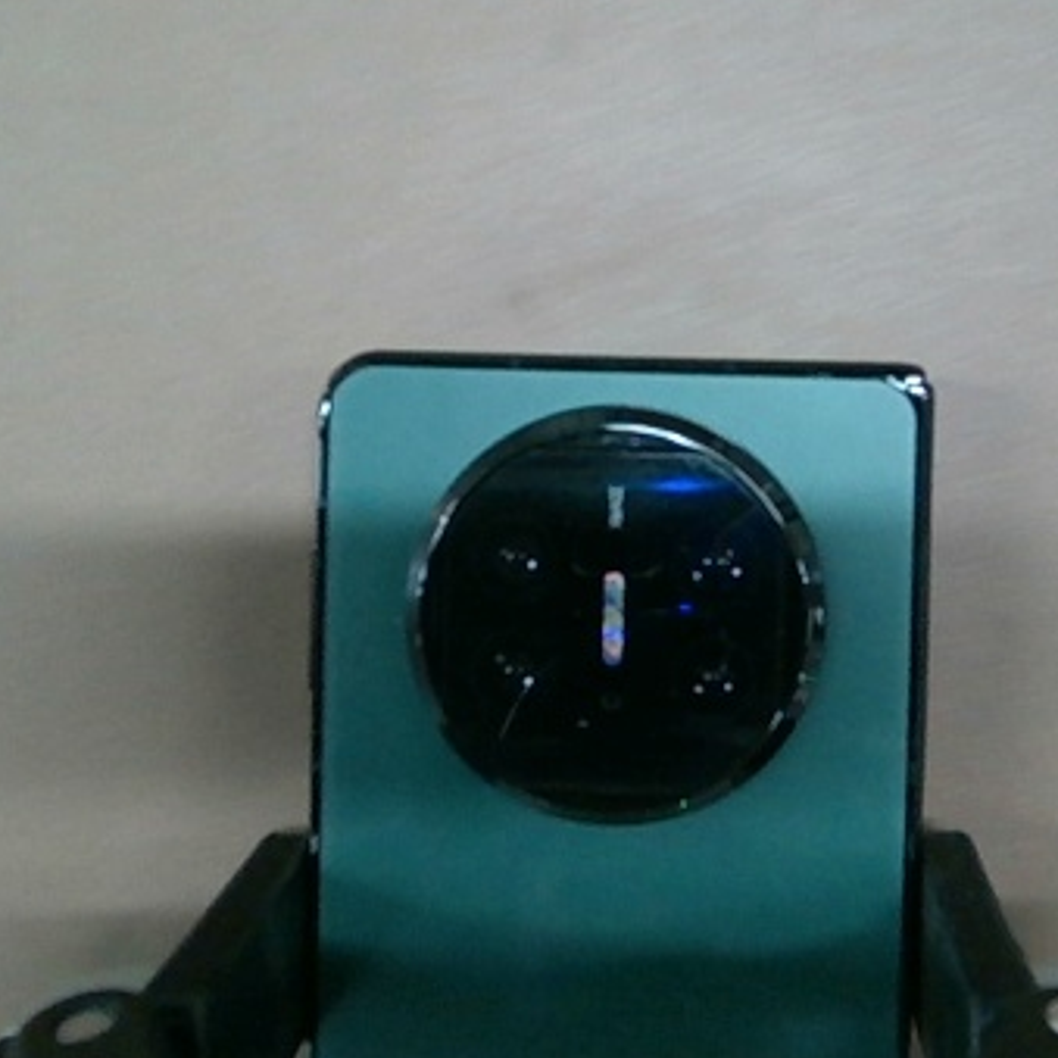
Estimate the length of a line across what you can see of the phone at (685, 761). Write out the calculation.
Real span ≈ 6.7 cm
Endpoints: (318, 754), (920, 767)
Span in pixels = √((920 - 318)² + (767 - 754)²) = 602 px
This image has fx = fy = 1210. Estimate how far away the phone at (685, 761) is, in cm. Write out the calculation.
Distance = focal length × real span / span in pixels = 1210 × 6.7 / 602 = 13.5 cm
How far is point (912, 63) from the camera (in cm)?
15.1
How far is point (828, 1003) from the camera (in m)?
0.133
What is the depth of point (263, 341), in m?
0.147
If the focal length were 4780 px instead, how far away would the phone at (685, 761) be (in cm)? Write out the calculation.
Distance = focal length × real span / span in pixels = 4780 × 6.7 / 602 = 53.2 cm
